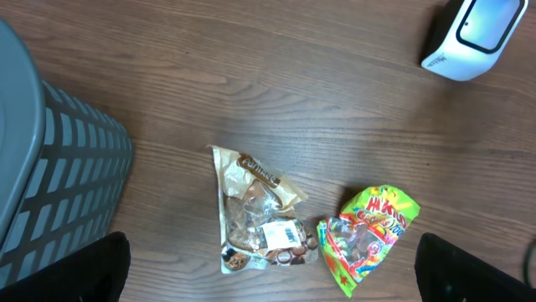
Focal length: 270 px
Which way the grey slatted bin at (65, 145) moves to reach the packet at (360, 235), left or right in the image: right.
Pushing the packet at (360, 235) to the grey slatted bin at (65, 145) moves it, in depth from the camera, closer
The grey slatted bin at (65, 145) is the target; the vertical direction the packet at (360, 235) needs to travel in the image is up.
